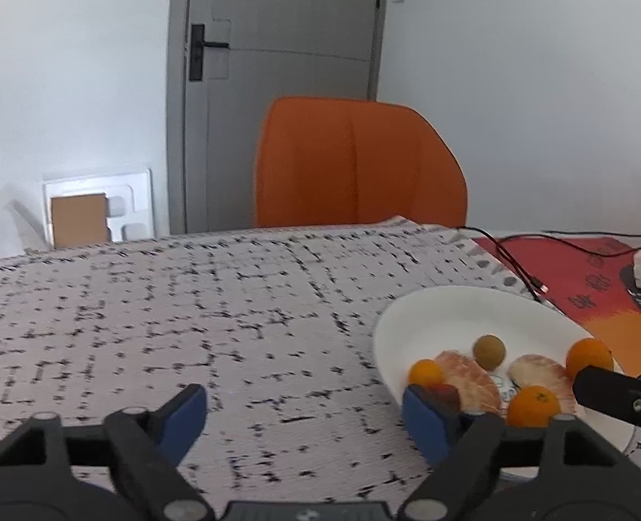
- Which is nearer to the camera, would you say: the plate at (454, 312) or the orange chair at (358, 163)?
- The plate
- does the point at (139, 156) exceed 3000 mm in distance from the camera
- No
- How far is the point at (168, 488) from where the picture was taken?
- 6.1 cm
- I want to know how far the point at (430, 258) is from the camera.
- 47.3 cm
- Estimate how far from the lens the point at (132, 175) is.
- 150.1 cm
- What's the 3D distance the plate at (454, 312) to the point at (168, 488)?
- 30.3 cm
